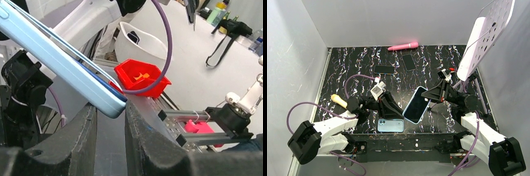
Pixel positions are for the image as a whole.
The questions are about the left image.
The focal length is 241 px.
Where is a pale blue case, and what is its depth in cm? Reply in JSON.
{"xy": [13, 20], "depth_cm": 11.5}
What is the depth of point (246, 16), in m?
2.336
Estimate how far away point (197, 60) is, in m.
2.378
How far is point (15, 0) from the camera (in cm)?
31.5
